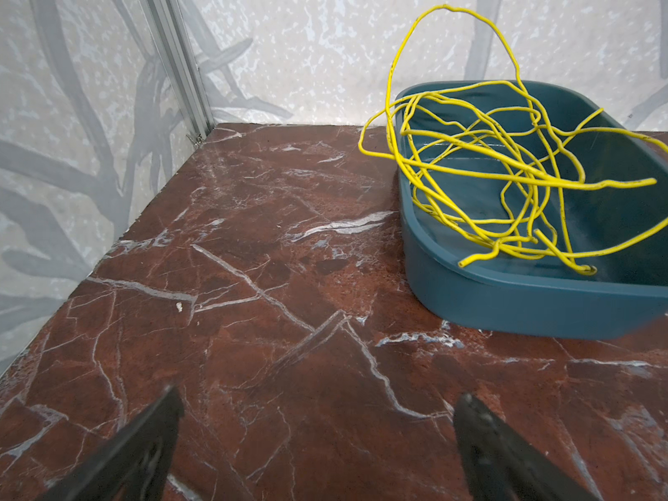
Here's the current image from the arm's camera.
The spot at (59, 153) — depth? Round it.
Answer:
26 cm
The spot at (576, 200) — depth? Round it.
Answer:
25 cm
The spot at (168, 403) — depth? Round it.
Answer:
9 cm
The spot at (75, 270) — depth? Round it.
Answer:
28 cm
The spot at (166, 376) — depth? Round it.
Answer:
17 cm
